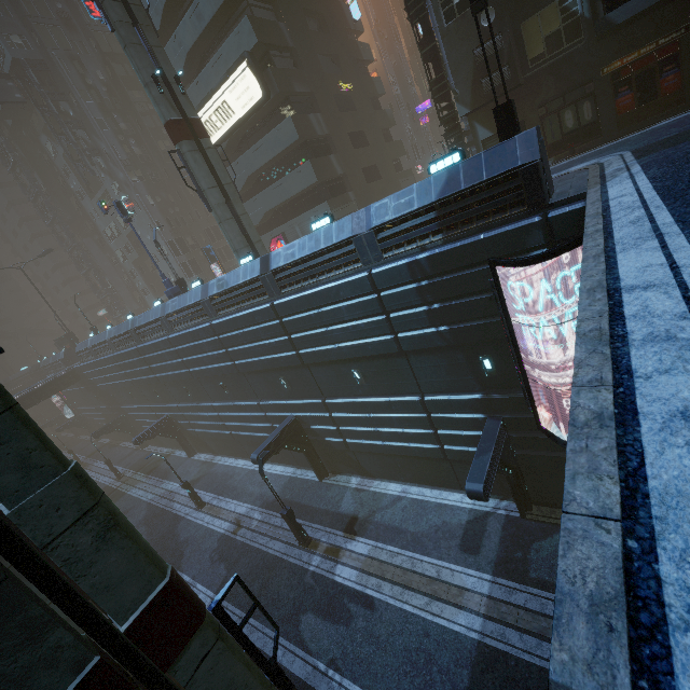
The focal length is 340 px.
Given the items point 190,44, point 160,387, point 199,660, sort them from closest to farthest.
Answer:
point 199,660 → point 190,44 → point 160,387

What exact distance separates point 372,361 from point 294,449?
28.7 ft

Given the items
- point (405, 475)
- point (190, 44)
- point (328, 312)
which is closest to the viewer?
point (328, 312)

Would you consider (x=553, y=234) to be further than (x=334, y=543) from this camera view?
No

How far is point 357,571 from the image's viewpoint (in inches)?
622

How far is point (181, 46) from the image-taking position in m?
25.4

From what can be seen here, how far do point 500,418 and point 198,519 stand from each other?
2194 cm

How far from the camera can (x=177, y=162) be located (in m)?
46.4

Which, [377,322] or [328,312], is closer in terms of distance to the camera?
[377,322]

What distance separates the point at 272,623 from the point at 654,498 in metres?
8.18

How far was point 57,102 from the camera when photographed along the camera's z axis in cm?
4022

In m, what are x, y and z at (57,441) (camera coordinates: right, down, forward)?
(-53.77, 18.06, 64.56)

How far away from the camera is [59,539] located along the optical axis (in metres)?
4.72

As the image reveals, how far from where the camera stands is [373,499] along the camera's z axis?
19188 millimetres

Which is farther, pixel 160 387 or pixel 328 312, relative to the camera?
pixel 160 387

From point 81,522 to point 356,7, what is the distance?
42.4m

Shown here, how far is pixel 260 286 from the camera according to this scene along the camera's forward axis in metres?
17.8

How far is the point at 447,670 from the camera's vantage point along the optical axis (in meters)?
11.3

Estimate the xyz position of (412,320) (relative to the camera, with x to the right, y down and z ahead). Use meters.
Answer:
(2.61, -0.94, 13.36)

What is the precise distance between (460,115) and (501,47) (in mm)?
3081

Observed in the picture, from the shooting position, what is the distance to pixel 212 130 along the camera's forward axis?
27328 mm

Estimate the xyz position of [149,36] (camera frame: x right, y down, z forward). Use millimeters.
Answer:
(-10121, -15976, 17844)

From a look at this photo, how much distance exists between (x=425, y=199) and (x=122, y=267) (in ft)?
180
